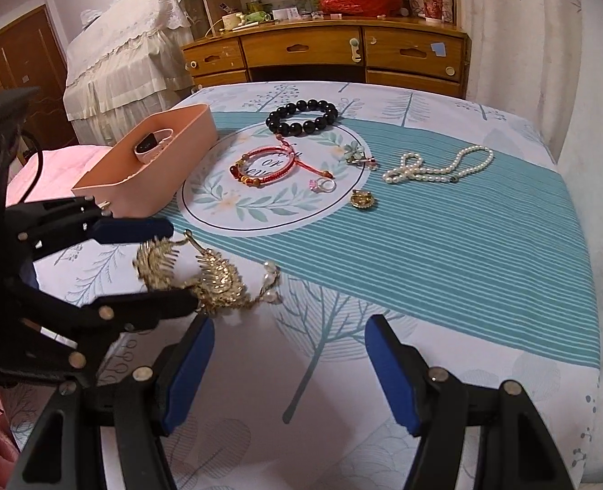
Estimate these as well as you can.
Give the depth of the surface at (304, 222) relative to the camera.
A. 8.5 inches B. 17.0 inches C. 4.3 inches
A
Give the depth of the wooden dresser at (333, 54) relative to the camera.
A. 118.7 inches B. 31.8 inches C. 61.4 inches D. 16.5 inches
B
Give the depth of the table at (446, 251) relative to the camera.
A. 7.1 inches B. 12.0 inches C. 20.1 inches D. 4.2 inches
A
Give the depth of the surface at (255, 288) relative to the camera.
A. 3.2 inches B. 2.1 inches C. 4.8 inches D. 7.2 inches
D
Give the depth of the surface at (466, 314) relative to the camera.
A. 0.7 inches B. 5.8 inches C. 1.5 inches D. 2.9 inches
B
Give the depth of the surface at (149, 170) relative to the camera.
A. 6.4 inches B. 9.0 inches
B
